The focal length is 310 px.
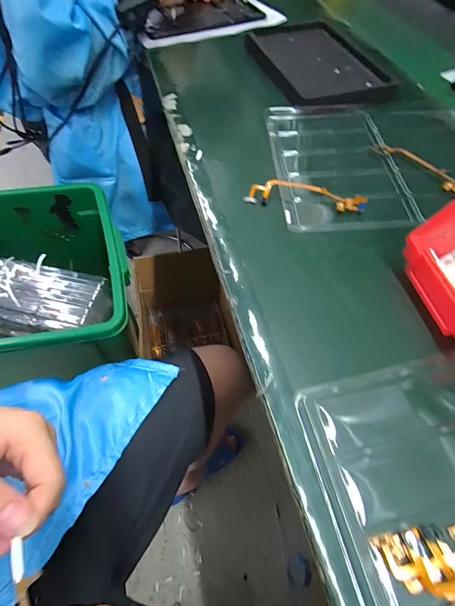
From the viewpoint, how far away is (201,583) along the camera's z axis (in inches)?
28.73

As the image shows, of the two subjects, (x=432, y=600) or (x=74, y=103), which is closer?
(x=432, y=600)

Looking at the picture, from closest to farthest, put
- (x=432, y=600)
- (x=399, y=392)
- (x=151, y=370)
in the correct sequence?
(x=432, y=600), (x=399, y=392), (x=151, y=370)

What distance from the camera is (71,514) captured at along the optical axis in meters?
0.305

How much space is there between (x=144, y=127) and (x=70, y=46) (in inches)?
8.06

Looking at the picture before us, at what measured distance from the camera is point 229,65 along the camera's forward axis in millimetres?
679

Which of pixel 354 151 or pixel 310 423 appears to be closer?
pixel 310 423

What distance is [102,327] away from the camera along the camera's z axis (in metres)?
0.423

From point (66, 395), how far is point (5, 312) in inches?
7.73

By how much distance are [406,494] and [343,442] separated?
0.149 ft

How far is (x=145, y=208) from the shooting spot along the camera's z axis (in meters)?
0.737

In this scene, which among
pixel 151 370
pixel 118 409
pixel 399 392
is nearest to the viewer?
pixel 399 392

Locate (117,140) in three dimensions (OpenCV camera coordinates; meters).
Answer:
(-0.228, -0.336, 0.652)

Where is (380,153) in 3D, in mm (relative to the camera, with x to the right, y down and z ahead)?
(192, -188, 395)

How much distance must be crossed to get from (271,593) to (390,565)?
0.718 m

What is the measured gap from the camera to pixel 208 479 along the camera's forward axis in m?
0.838

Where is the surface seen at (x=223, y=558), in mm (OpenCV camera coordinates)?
(-10, 618, 759)

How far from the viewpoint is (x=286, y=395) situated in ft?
0.771

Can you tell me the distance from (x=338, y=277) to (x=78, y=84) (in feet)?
1.807

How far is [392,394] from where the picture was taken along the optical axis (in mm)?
235

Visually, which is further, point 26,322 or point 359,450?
point 26,322

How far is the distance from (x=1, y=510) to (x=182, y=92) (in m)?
0.807

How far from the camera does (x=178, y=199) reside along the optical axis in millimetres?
719
